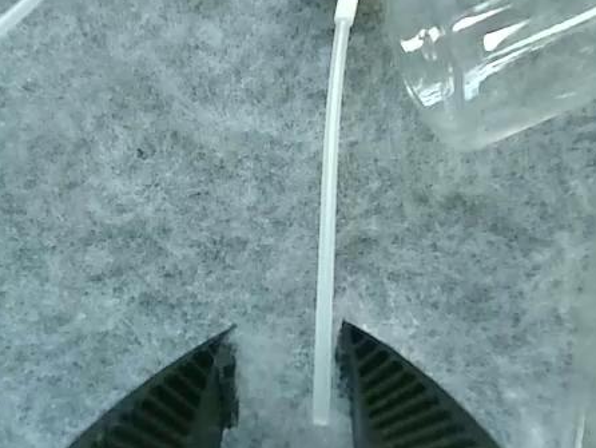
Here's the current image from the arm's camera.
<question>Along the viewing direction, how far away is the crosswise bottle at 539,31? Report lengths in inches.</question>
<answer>5.5 in</answer>
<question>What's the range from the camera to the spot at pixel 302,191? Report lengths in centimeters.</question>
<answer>13.6 cm</answer>
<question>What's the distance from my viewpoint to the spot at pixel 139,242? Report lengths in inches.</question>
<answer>5.3 in</answer>
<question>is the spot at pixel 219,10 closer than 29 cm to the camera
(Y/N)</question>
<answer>Y</answer>
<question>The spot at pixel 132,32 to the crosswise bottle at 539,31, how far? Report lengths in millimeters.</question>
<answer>92 mm</answer>
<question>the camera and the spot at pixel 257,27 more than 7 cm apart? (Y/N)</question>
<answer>Y</answer>
